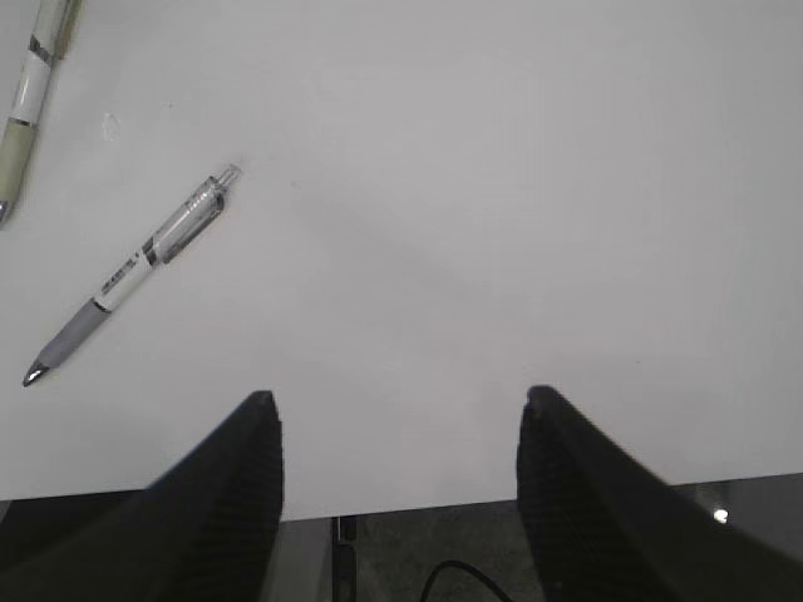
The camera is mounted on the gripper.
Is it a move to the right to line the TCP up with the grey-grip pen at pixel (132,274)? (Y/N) N
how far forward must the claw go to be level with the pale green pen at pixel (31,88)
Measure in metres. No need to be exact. 0.21 m from the fingertips.
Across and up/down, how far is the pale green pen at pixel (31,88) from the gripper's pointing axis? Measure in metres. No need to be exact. Move the gripper 0.17 m left and 0.03 m up.
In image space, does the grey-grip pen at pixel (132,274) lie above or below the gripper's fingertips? In the image, the grey-grip pen at pixel (132,274) is above the gripper's fingertips.
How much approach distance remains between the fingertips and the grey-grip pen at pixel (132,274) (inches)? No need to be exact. 7 in in the pointing direction.
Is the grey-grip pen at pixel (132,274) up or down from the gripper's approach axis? In the gripper's frame, the vertical direction toward the grey-grip pen at pixel (132,274) is down.
